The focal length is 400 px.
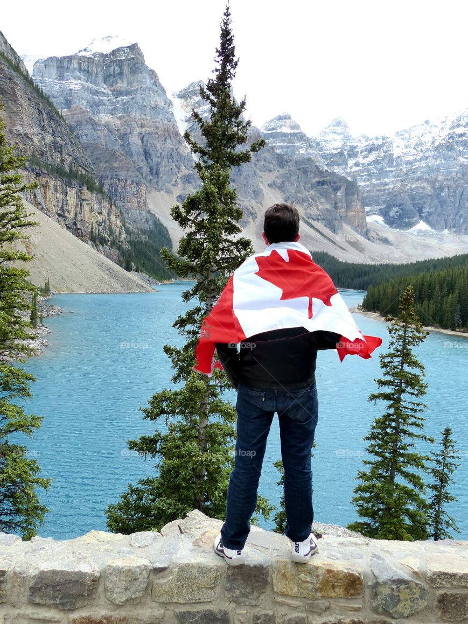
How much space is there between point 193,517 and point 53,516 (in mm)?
15071

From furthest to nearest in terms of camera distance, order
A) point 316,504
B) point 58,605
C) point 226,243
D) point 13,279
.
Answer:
point 316,504, point 13,279, point 226,243, point 58,605

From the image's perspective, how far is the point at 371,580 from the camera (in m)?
3.48

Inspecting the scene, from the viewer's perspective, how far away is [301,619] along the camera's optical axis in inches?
137

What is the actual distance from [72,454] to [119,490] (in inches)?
197

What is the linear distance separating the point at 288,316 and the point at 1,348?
41.0 ft

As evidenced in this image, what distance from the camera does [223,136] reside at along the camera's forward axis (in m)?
11.3

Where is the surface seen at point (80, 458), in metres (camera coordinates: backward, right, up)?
(-22.44, -8.64, -8.25)

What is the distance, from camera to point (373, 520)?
14355 mm

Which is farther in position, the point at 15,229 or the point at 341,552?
the point at 15,229

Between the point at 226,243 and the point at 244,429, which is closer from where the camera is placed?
the point at 244,429

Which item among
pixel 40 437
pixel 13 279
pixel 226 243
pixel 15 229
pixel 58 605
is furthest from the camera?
pixel 40 437

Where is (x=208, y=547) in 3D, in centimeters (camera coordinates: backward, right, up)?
(-382, -24, -226)

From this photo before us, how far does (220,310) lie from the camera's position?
3.49 m

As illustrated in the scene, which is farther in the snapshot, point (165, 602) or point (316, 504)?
point (316, 504)

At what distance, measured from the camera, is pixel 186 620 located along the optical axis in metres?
3.43

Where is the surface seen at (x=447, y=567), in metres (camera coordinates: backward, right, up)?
(-3.58, 1.91, -2.29)

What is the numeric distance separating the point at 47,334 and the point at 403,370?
162ft

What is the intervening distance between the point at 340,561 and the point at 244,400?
1723mm

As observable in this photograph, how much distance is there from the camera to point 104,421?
27.4 meters

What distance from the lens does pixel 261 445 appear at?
3.54 metres

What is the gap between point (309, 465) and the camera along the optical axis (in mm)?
3529

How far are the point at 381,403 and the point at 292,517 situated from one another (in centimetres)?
3337
